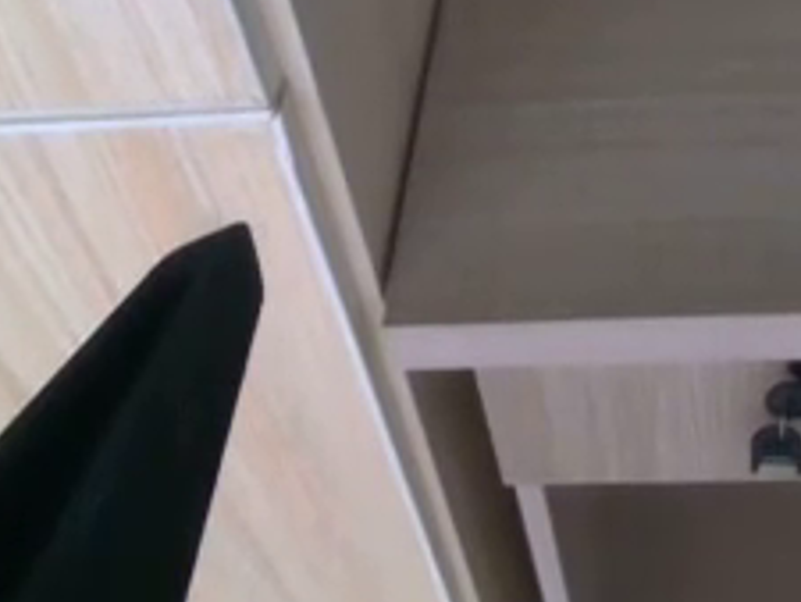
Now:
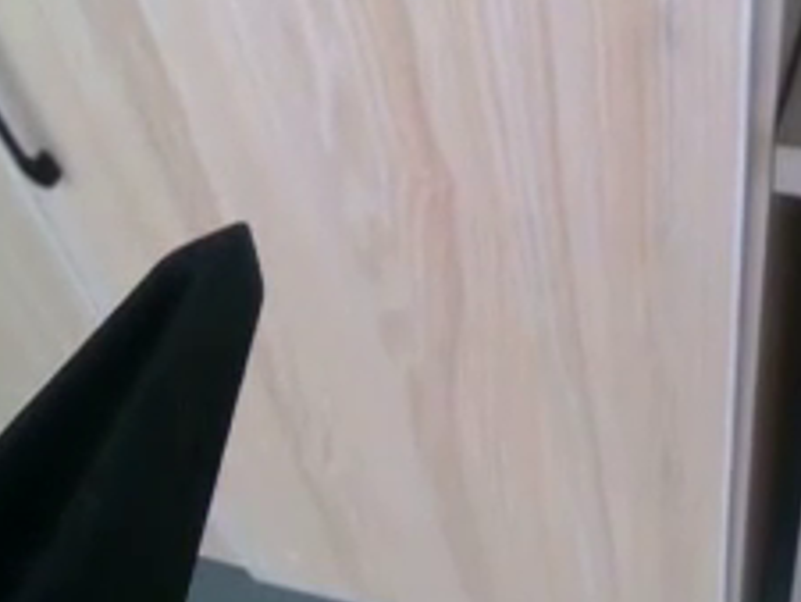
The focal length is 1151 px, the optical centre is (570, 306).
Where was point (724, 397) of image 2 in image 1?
[424, 558]
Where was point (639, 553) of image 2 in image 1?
out of view
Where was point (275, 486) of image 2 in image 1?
out of view
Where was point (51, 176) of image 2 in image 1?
out of view
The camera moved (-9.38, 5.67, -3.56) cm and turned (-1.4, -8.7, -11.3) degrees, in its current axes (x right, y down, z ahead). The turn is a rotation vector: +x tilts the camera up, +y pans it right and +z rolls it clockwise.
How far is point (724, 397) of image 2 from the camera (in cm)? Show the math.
In image 1: (424, 558)
Lens distortion: small
With the camera's turn undone = (424, 558) rotated by (1.4, 8.7, 11.3) degrees = (556, 510)
Parallax in x = 556 − 724 = -168 px
Pixels from centre = 556 − 570 = -14 px
Depth = (focal length × move right − pixels from centre × move ahead) / parallax = (1151 × (-9.38) − (-14) × (-3.56)) / (-168) = (-10796.38 − 49.84) / (-168) = -10846.22 / (-168) = 64.6 cm
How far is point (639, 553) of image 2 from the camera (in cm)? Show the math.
In image 1: out of view, so can't triangulate
Depth by eye ≈ 79.7 cm
